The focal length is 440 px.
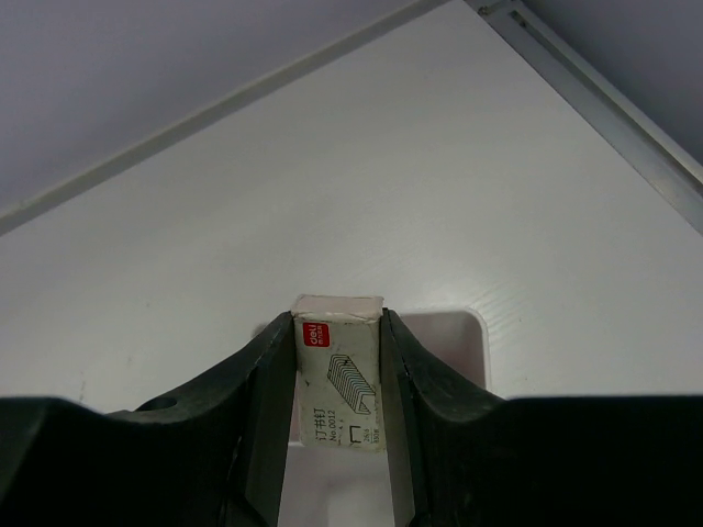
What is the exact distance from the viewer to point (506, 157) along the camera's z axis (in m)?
0.35

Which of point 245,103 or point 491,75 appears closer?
point 491,75

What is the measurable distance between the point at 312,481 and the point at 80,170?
1.278 ft

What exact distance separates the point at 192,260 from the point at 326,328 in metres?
0.26

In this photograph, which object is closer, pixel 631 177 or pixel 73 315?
pixel 631 177

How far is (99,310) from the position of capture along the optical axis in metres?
0.36

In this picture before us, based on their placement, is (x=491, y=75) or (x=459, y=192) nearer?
(x=459, y=192)

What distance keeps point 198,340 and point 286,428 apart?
246 mm

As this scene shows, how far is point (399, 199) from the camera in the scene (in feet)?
1.15

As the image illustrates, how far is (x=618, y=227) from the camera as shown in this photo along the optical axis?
309 millimetres

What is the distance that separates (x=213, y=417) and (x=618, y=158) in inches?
14.33

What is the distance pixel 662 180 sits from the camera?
32.6 cm

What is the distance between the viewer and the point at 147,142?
437 mm

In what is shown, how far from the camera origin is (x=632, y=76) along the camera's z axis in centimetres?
36.9

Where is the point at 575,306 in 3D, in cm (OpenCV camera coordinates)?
(15.0, 2.7, 29.3)

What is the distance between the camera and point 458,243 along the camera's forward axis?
0.33 metres

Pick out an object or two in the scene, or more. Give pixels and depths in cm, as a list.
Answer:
- white divided tray [462, 340]: 17.7 cm
- small whitish block [336, 373]: 13.6 cm

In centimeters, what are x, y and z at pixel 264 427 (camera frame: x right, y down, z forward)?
(-1.7, 3.1, 8.4)
